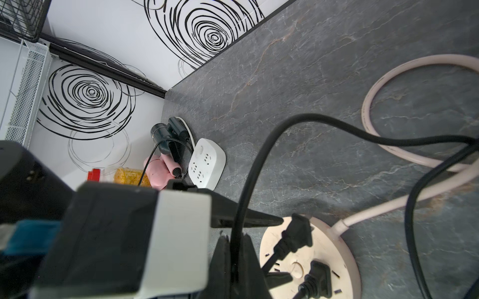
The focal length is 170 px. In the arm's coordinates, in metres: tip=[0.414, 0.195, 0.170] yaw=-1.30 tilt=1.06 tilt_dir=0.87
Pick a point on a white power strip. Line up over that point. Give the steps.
White power strip: pixel (205, 163)
Where the gripper would land: (235, 244)
Gap right in the image ≈ -0.220 m
Gap up in the image ≈ 0.109 m
Image right, in the arm's axes = (cos(yaw), sin(yaw)) = (cos(-1.30), sin(-1.30)) = (0.267, -0.964)
Image up, in the arm's axes = (-sin(yaw), cos(yaw)) = (0.964, 0.267)
Move = gap right × image right + gap up × image up = -0.220 × (0.267, -0.964) + 0.109 × (0.964, 0.267) = (0.046, 0.241) m
Target = tip + move = (0.414, 0.195) + (0.046, 0.241) = (0.460, 0.436) m
Length of the move = √(0.046² + 0.241²) = 0.245 m
Lined up already (within 0.02 m)? 0.245 ≥ 0.02, so no
